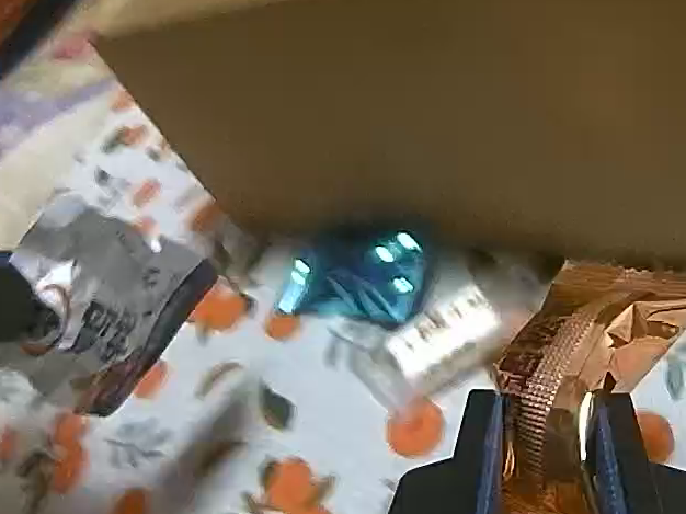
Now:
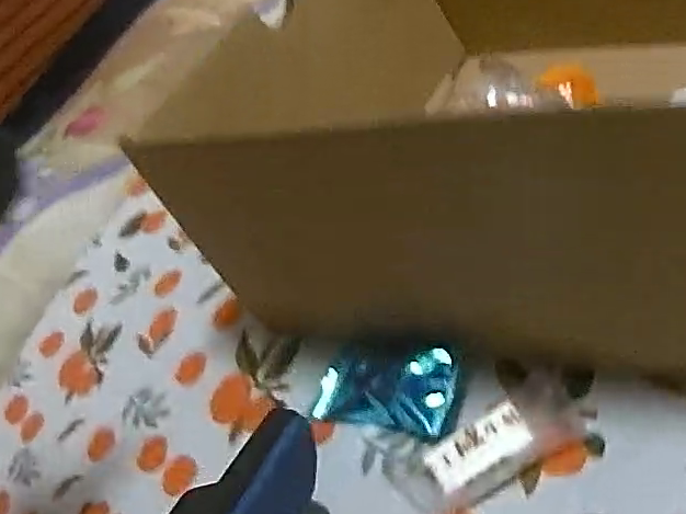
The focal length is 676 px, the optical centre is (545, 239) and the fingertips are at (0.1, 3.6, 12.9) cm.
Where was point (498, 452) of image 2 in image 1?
[463, 336]
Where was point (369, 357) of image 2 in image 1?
[337, 247]
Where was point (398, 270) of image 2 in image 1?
[361, 146]
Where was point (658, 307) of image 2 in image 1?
[624, 178]
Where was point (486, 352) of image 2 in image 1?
[454, 240]
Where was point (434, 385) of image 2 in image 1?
[400, 270]
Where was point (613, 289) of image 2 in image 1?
[577, 158]
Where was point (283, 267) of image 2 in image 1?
[252, 155]
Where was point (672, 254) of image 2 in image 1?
[635, 114]
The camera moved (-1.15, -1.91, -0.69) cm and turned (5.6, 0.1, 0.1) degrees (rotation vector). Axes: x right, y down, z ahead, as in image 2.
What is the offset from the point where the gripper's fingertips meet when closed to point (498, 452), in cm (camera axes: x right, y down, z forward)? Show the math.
In image 1: (463, 336)
Lens distortion: too large to triangulate
Depth by eye ≈ 22.0 cm
Right of the camera ≈ -1.6 cm
Down from the camera ≈ 7.2 cm
Offset = (right, down, depth) − fingertips = (-1.6, 7.2, 22.0) − (0.1, 3.6, 12.9) = (-1.7, 3.6, 9.1) cm
Would closing now pinch that exact spot? no
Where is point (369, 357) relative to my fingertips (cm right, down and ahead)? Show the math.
In image 1: (337, 247)
Lens distortion: too large to triangulate
Depth by eye ≈ 26.7 cm
Right of the camera ≈ -7.2 cm
Down from the camera ≈ 4.8 cm
Offset = (right, down, depth) − fingertips = (-7.2, 4.8, 26.7) − (0.1, 3.6, 12.9) = (-7.3, 1.2, 13.8) cm
Would closing now pinch that exact spot? no
